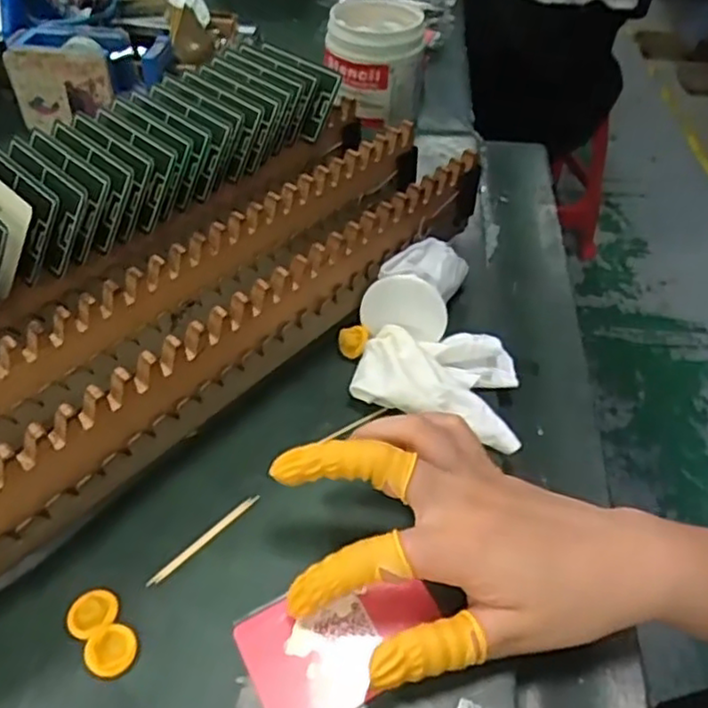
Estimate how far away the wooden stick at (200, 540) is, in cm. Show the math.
Endpoints: (147, 587), (258, 495)
Physical span ≈ 7.1 cm
Span in the image = √((258 − 147)² + (587 − 495)²) = 144 px
Focal length ≈ 680 px
Distance from the camera = focal length × physical span ÷ span in the image = 680 × 7.1 ÷ 144 = 33.5 cm
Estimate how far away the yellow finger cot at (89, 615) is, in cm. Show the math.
Endpoints: (66, 630), (117, 596)
Physical span ≈ 2.7 cm
Span in the image = √((117 − 66)² + (630 − 596)²) = 61 px
Distance from the camera = focal length × physical span ÷ span in the image = 680 × 2.7 ÷ 61 = 30.1 cm
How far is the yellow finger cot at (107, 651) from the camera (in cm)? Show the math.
Endpoints: (111, 623), (111, 679)
Physical span ≈ 2.4 cm
Span in the image = 679 − 623 = 56 px
Distance from the camera = focal length × physical span ÷ span in the image = 680 × 2.4 ÷ 56 = 29.1 cm
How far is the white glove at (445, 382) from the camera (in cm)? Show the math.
Endpoints: (350, 383), (521, 446)
Physical span ≈ 10.7 cm
Span in the image = √((521 − 350)² + (446 − 383)²) = 182 px
Distance from the camera = focal length × physical span ÷ span in the image = 680 × 10.7 ÷ 182 = 40.0 cm
